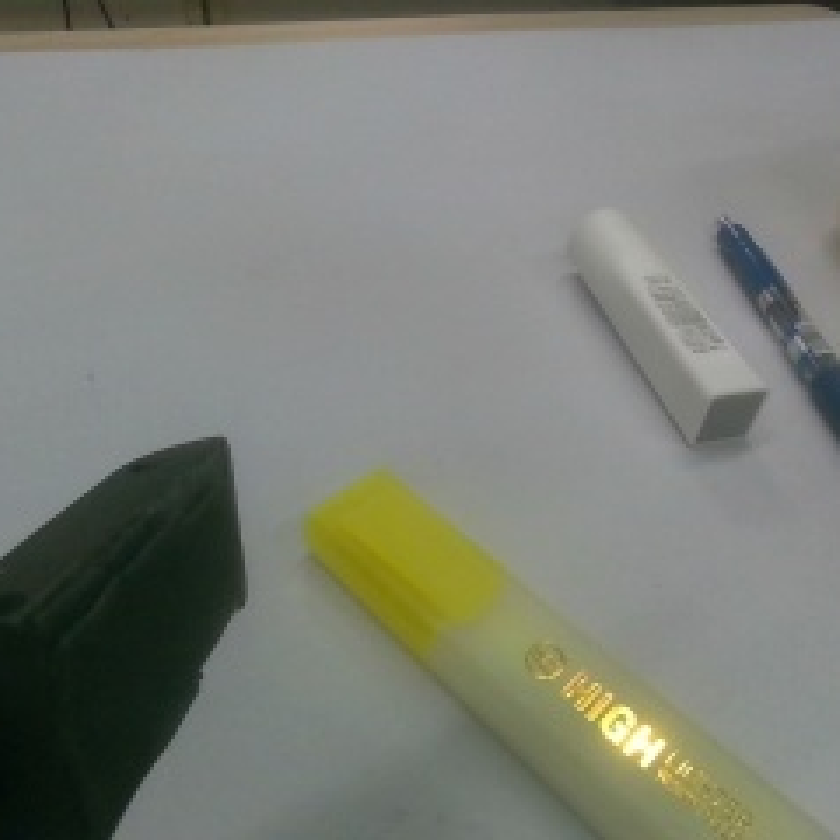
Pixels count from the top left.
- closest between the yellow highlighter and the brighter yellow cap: The yellow highlighter.
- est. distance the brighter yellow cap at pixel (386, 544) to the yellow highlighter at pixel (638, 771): 6.3 cm.
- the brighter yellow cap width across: 2.2 cm.
